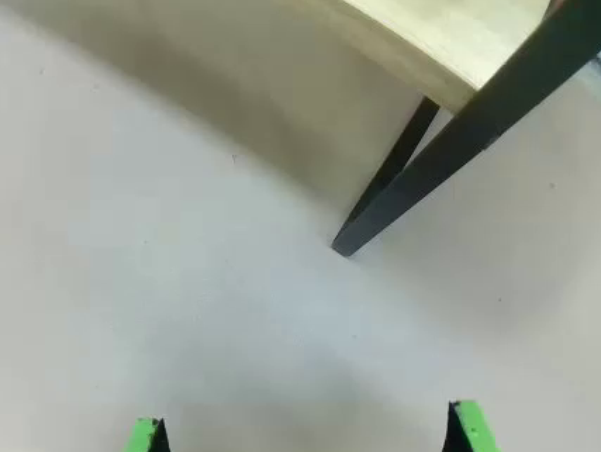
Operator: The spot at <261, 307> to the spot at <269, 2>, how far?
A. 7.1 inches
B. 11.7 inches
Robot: A
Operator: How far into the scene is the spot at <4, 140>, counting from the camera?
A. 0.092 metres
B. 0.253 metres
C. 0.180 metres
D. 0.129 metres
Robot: B
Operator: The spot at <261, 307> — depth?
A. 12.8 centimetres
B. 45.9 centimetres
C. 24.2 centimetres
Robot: C
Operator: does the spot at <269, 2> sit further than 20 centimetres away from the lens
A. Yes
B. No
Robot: A
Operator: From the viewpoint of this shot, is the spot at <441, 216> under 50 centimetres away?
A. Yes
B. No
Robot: A
